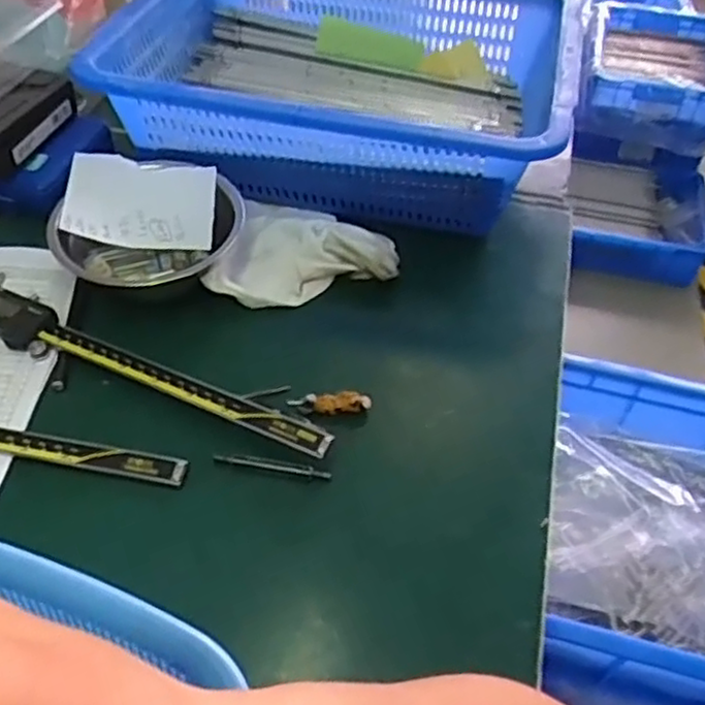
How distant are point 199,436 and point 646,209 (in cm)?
124.6

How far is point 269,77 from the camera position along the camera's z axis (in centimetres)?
61.1

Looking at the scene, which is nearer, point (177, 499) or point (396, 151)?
point (177, 499)

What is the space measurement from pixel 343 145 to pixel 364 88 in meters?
0.13

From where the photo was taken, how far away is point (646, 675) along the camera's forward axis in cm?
62.0

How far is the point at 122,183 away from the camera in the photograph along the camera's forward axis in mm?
515

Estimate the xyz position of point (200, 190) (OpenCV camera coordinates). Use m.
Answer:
(-0.108, -0.115, 0.521)

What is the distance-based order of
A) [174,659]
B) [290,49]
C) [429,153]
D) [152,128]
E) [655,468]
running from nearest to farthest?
[174,659], [429,153], [152,128], [290,49], [655,468]

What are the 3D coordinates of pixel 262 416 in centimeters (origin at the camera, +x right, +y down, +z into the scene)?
(-5.2, 3.7, 42.8)

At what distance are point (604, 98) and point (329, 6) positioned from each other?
3.256 feet

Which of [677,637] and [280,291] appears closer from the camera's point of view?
[280,291]

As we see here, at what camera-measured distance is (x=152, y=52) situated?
1.918ft

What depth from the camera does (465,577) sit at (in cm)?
39.4

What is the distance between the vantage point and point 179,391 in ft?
1.46

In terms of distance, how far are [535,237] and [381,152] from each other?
133 mm

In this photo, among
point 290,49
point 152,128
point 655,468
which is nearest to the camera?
point 152,128

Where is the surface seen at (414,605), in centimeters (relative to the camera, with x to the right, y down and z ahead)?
(3.3, 13.5, 39.6)

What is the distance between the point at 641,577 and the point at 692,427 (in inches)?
6.73

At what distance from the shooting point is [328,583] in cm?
40.7

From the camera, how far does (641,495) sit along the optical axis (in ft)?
2.27

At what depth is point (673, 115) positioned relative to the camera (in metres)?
1.40

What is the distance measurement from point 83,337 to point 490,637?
0.998 feet

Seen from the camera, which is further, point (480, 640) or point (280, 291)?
point (280, 291)
